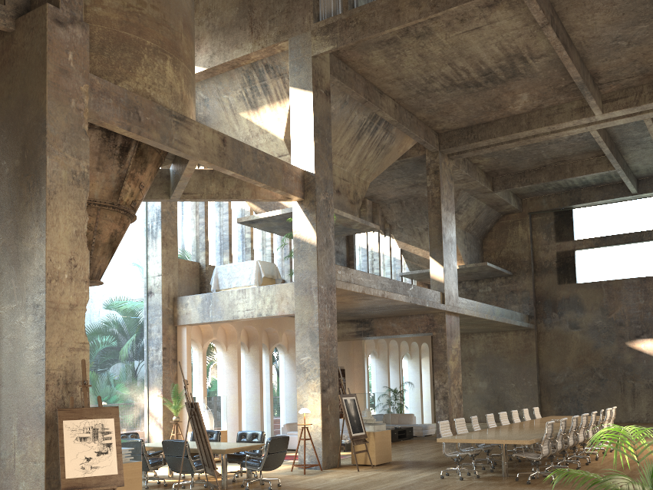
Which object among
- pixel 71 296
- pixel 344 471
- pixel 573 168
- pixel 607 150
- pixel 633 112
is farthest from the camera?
pixel 573 168

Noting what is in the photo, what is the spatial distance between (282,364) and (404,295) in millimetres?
44883

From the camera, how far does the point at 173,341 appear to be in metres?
16.6

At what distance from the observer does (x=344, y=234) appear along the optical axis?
20132 mm

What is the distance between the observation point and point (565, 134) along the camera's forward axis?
66.5ft

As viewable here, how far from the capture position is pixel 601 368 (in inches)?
1040

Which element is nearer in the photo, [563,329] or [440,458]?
[440,458]

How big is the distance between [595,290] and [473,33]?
49.8 feet

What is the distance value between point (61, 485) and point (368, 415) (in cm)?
4132

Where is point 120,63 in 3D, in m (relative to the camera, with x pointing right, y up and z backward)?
(-3.25, 2.82, -11.05)

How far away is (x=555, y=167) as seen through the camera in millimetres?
24744

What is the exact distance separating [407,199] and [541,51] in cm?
1049

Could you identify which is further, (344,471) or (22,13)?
(344,471)

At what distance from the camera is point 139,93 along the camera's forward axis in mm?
11173

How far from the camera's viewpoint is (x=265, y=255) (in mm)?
20571

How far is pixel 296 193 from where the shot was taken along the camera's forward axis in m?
14.4

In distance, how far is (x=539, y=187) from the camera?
27341 mm

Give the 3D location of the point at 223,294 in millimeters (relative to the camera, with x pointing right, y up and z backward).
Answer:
(-2446, -1180, -16005)

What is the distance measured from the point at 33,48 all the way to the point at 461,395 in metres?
15.9

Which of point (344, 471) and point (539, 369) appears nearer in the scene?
point (344, 471)

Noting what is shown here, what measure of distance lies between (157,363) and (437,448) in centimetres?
760

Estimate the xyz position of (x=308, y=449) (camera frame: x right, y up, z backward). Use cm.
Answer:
(-37, -423, -1359)

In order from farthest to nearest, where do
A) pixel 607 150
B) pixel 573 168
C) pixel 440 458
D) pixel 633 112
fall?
pixel 573 168 → pixel 607 150 → pixel 633 112 → pixel 440 458
